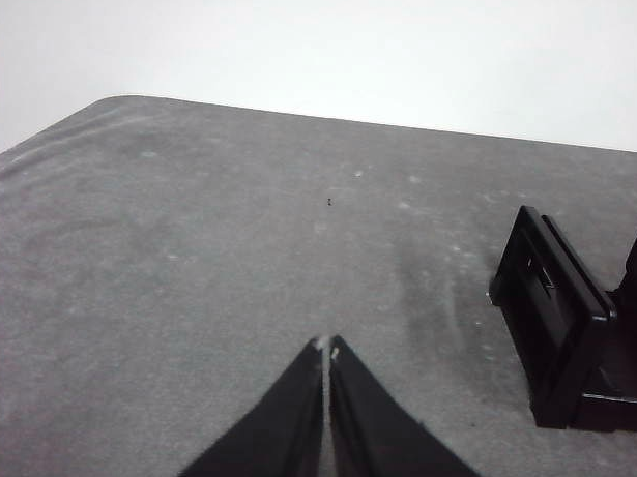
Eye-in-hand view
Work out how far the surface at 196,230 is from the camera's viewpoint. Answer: 40.4 cm
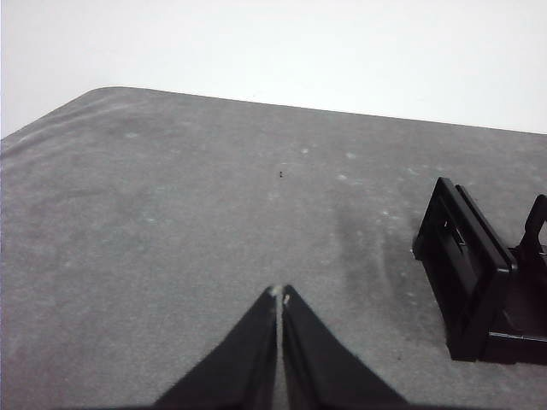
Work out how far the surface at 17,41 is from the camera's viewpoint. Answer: 66.5 cm
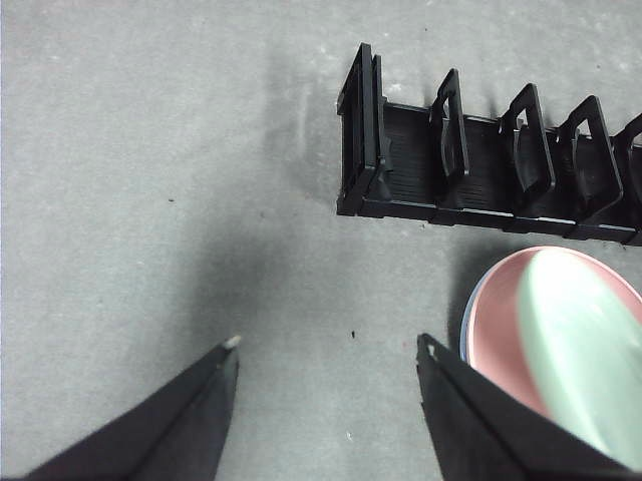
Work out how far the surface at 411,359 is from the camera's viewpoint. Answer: 36.2 cm
